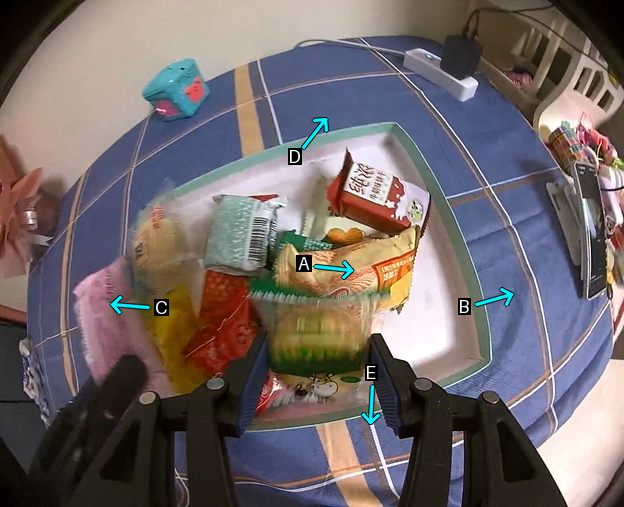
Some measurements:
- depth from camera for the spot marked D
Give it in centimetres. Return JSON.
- {"estimate_cm": 23.6}
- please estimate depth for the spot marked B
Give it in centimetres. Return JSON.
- {"estimate_cm": 17.1}
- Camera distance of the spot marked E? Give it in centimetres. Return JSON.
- {"estimate_cm": 16.8}
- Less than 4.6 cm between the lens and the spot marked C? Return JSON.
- {"estimate": false}
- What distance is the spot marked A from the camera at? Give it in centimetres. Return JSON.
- {"estimate_cm": 13.6}
